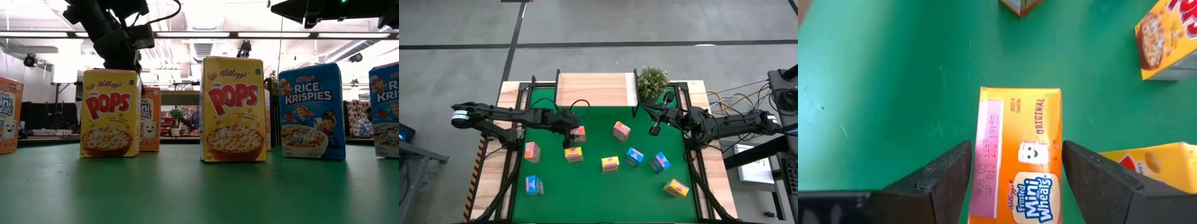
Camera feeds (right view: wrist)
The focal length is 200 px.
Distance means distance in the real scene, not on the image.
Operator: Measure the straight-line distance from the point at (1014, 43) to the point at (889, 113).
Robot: Looks like 6.6 inches.
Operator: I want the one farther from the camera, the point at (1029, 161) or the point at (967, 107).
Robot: It would be the point at (967, 107).
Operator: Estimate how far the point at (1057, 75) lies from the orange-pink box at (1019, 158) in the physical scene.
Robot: It comes to 6.6 inches.
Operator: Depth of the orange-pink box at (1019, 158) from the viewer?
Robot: 3.7 inches, roughly.
